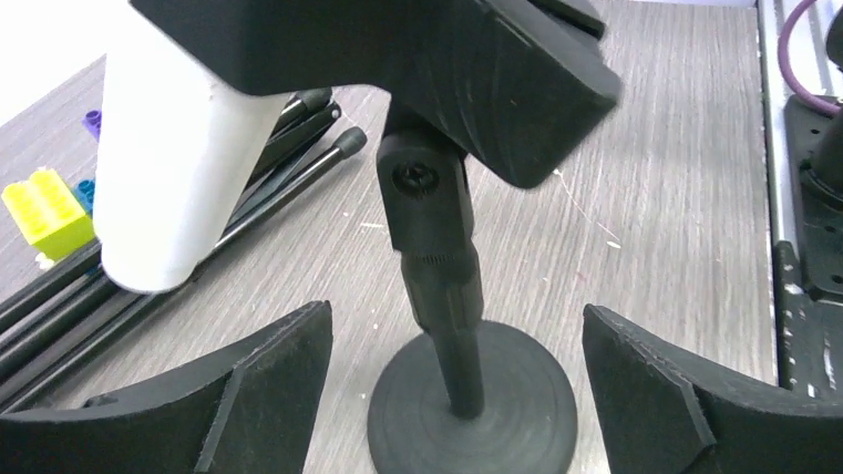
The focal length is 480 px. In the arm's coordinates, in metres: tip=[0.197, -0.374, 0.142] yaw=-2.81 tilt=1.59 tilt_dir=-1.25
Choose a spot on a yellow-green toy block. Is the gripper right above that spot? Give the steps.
Yellow-green toy block: pixel (49, 215)
Where the gripper would land: (457, 315)
Gap right in the image ≈ -0.256 m
Gap up in the image ≈ 0.125 m
Image right, in the arm's axes = (cos(yaw), sin(yaw)) = (cos(-2.81), sin(-2.81)) = (-0.946, -0.326)
Image up, in the arm's axes = (-sin(yaw), cos(yaw)) = (0.326, -0.946)
Move = gap right * image right + gap up * image up = -0.256 * (-0.946, -0.326) + 0.125 * (0.326, -0.946) = (0.283, -0.035) m
New position = tip + move = (0.197, -0.374) + (0.283, -0.035) = (0.480, -0.409) m
Length of the move = sqrt(0.283^2 + (-0.035)^2) = 0.285 m
Lined up (within 0.02 m)? 0.285 >= 0.02, so no
